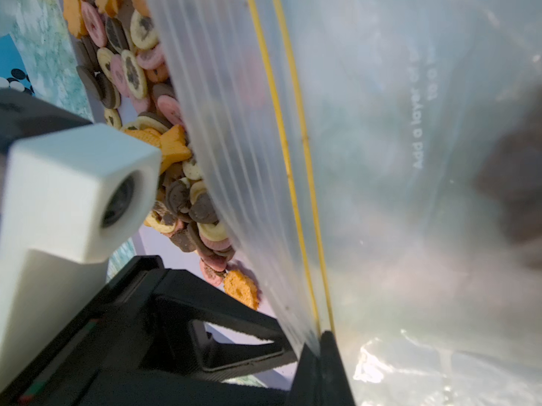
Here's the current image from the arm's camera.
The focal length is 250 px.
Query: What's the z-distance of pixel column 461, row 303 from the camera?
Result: 10.3 cm
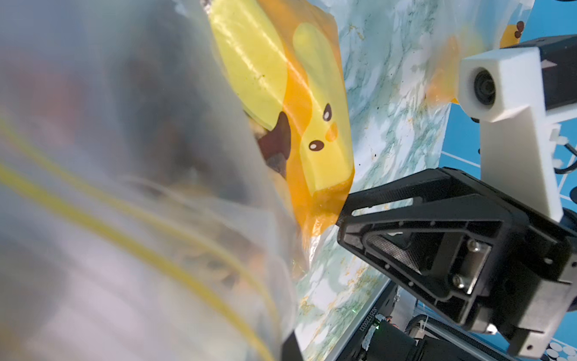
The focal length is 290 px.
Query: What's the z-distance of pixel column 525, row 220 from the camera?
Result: 15.8 cm
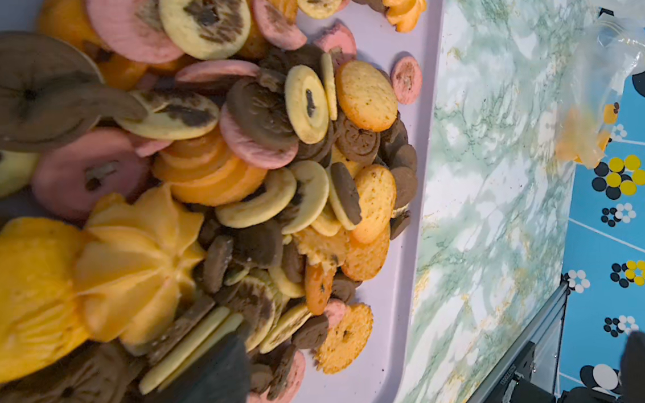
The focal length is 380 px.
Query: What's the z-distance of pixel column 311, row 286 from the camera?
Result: 19.0 cm
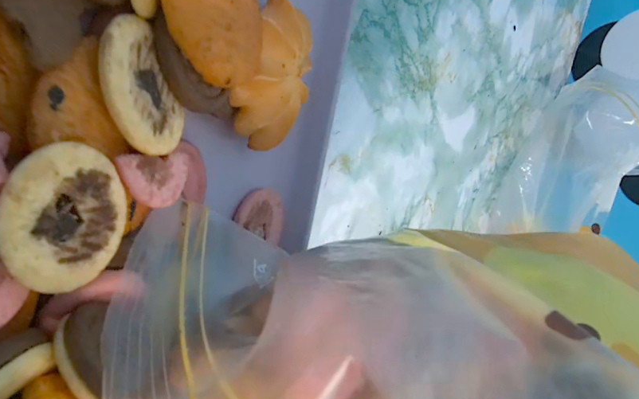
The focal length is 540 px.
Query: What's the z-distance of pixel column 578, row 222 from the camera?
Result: 53.0 cm
